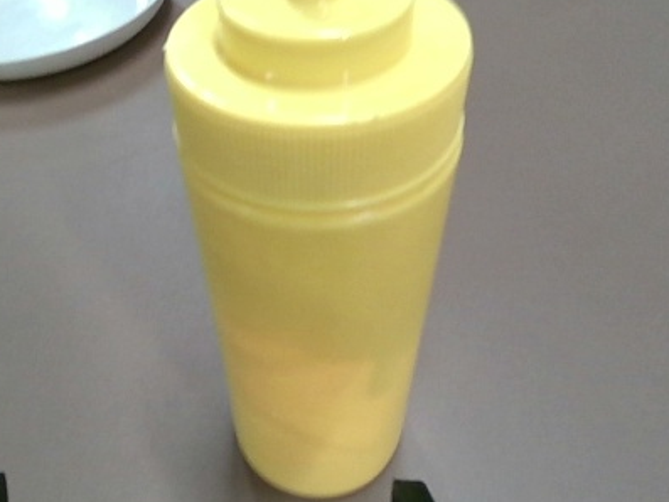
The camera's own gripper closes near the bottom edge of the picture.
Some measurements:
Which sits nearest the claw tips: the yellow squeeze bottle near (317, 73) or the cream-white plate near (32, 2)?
The yellow squeeze bottle.
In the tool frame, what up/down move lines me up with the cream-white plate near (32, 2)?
210 mm up.
